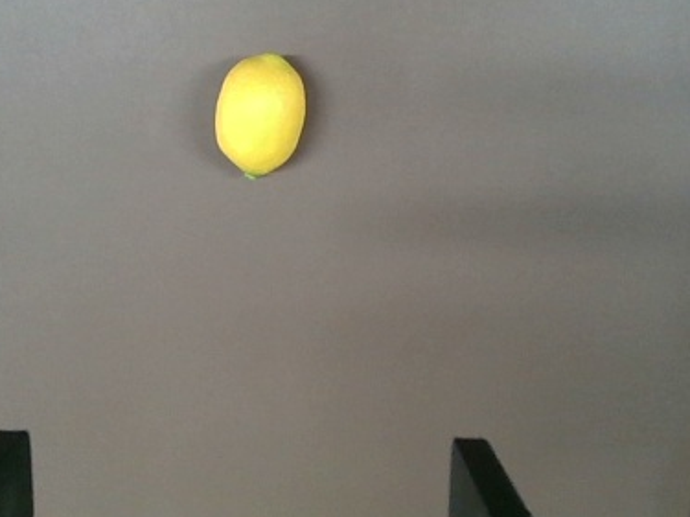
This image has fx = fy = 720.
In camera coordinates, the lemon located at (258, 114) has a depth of 48.6 cm.
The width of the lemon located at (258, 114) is 6.3 cm.
